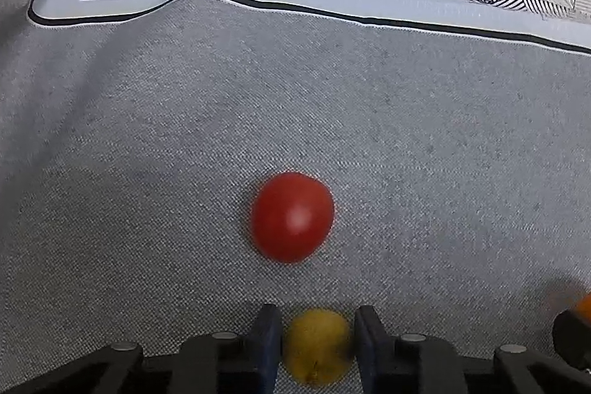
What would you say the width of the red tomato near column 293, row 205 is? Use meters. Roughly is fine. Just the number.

0.03

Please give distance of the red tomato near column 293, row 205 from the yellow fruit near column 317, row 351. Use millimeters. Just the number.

53

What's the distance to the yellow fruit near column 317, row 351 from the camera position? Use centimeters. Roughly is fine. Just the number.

15

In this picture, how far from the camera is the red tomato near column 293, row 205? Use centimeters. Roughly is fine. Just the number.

17

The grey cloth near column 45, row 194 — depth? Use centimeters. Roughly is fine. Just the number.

18

